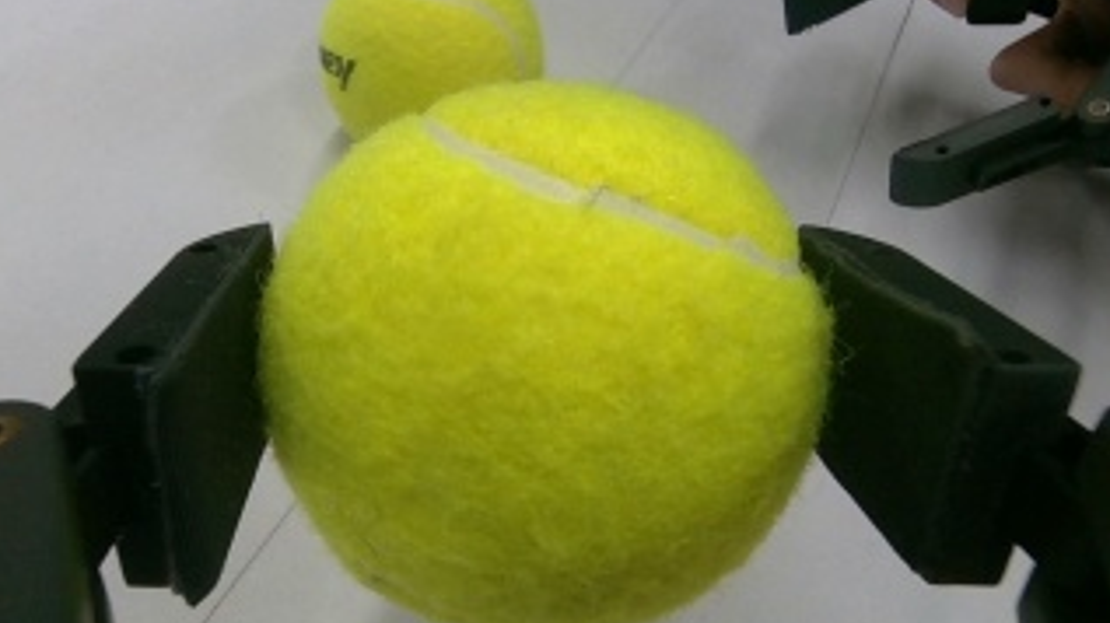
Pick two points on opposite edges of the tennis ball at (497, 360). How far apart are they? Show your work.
True span ~ 6.7 cm
Opposite edges: (264, 360), (828, 360)
Apparent span = 828 - 264 = 564 px
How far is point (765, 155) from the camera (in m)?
0.28
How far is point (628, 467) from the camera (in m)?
0.08
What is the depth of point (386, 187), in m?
0.08
